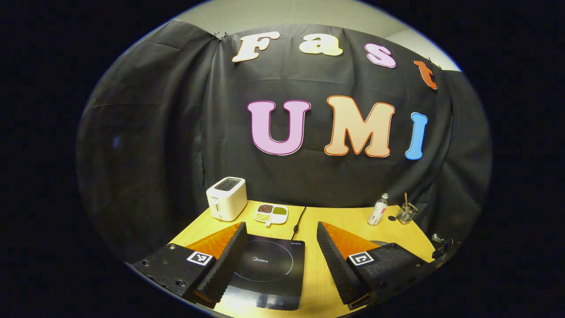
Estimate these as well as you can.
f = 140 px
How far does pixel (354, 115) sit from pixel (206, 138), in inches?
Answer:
Around 29.0 inches
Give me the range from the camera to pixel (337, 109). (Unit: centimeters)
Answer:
Around 51.7 centimeters
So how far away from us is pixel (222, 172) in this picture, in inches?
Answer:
Around 28.6 inches
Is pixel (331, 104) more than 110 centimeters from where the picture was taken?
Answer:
Nope
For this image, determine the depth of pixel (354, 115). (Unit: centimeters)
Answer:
Around 51.2 centimeters
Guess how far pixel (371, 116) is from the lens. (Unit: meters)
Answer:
Around 0.501 meters
